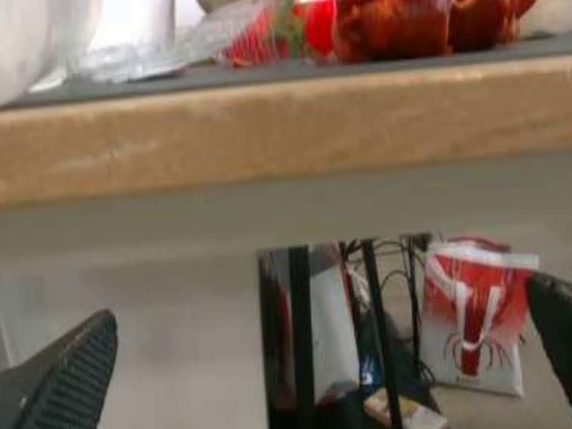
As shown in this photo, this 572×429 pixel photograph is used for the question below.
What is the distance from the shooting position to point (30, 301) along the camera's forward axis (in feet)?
2.783

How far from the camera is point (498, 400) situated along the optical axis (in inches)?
54.11

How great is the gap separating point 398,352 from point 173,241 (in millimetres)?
1335

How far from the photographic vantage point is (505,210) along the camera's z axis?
0.617ft

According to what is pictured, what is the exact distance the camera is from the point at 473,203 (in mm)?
184

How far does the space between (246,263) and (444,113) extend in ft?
2.353

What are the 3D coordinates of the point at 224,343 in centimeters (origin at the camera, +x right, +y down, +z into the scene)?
(-11.1, 17.7, 89.0)

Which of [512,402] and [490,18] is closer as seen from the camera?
[490,18]

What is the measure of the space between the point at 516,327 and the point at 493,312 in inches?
2.73

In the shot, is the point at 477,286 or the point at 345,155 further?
the point at 477,286

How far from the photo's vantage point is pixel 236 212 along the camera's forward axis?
0.578ft

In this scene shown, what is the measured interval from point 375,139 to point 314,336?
39.20 inches

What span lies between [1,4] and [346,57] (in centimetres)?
13.9

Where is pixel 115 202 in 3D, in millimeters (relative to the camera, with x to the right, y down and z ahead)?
(-59, -3, 172)

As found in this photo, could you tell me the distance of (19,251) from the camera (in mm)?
181

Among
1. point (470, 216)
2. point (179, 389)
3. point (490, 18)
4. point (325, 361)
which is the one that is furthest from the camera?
point (325, 361)

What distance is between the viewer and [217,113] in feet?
0.524

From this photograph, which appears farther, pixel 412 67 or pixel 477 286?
pixel 477 286

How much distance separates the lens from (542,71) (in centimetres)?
16.1

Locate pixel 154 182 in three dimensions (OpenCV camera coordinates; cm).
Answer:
(-4.2, -0.7, 16.1)

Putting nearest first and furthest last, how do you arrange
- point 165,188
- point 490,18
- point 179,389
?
1. point 165,188
2. point 490,18
3. point 179,389

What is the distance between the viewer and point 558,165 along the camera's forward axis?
0.585 feet

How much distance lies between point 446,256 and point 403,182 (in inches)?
51.45
